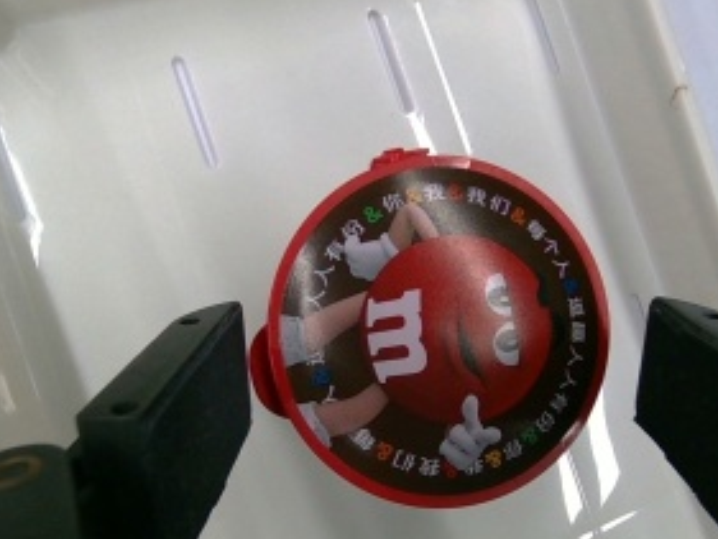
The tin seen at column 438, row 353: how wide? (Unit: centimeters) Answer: Approx. 5.8cm.
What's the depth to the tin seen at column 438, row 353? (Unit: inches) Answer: Approx. 3.9in.
